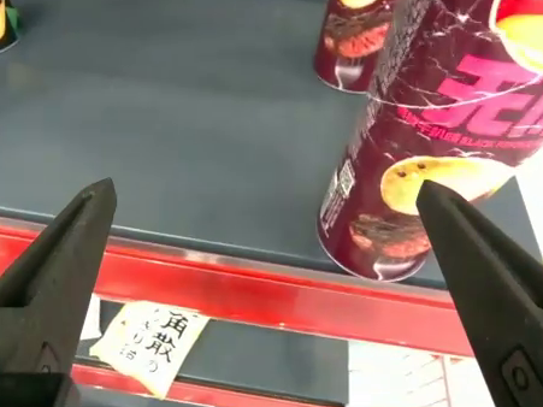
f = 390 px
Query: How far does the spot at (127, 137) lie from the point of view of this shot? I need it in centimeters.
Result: 25.5 cm
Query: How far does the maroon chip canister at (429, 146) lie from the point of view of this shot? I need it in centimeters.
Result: 14.1 cm
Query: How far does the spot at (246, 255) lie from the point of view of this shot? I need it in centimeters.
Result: 21.7 cm
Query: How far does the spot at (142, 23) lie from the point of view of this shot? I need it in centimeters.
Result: 34.4 cm
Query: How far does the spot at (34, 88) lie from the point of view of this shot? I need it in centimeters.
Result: 27.4 cm
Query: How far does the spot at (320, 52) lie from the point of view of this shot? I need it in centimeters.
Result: 31.1 cm
